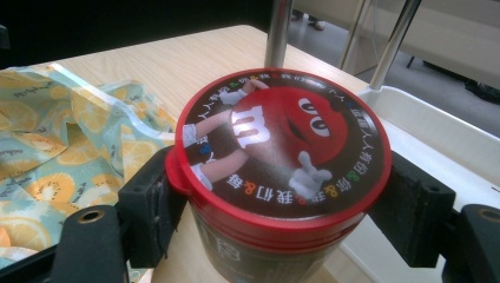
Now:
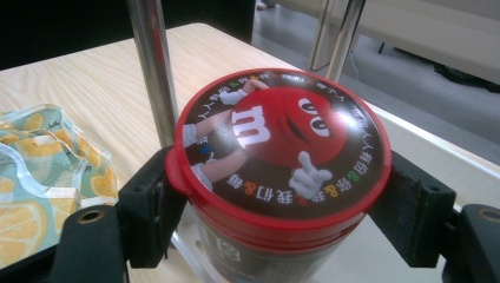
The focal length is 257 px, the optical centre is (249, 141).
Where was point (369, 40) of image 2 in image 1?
[399, 54]
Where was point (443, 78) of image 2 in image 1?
[474, 96]
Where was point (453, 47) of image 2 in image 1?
[488, 64]
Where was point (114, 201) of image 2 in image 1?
hidden
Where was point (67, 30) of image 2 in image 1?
[124, 26]
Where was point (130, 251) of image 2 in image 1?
on the gripper
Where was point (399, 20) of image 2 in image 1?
[431, 35]
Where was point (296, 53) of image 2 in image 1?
hidden
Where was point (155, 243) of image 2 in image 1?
on the gripper
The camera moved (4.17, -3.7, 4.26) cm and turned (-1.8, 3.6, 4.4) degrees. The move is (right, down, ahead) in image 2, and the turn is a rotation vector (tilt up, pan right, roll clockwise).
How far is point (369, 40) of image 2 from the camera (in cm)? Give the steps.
Same point in image 1: (399, 54)
Lens distortion: small
Corrected for the turn = (399, 54) rotated by (1.8, -3.6, -4.4) degrees = (373, 37)
Disparity in x = 373 - 369 = 4 px, too small to triangulate
Depth by eye ≈ 234.7 cm
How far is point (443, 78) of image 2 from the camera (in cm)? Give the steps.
Same point in image 1: (474, 96)
Lens distortion: small
Corrected for the turn = (474, 96) rotated by (1.8, -3.6, -4.4) degrees = (444, 74)
Disparity in y = 74 - 78 = -4 px, too small to triangulate
Depth by eye ≈ 193.7 cm
